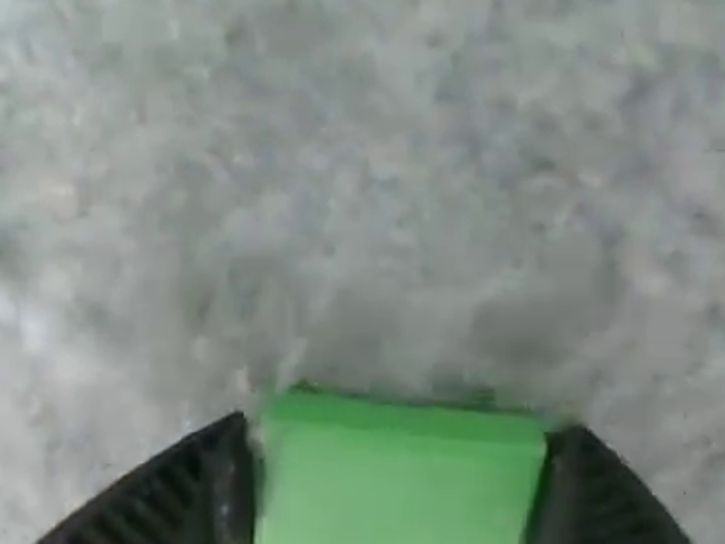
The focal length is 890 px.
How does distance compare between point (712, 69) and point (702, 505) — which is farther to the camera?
point (702, 505)

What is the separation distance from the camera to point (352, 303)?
112mm

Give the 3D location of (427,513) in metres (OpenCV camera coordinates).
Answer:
(0.008, 0.030, 0.111)

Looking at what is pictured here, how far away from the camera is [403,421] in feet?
0.360

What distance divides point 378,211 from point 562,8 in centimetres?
3.0

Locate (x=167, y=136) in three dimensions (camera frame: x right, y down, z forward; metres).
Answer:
(-0.023, -0.016, 0.103)

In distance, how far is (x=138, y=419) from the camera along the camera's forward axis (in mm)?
118

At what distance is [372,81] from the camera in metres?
0.101

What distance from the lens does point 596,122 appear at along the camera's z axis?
103mm

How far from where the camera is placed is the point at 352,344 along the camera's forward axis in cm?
11.4

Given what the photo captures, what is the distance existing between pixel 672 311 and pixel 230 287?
0.178 feet

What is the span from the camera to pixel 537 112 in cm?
10.2

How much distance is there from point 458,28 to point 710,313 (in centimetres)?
4.7

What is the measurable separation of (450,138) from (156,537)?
2.20 inches

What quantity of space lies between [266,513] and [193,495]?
1.2 cm

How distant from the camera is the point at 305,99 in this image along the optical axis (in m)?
0.102

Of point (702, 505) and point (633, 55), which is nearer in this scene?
point (633, 55)

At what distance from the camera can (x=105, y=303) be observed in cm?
11.1

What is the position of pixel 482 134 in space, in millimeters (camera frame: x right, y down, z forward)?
(14, -16, 103)
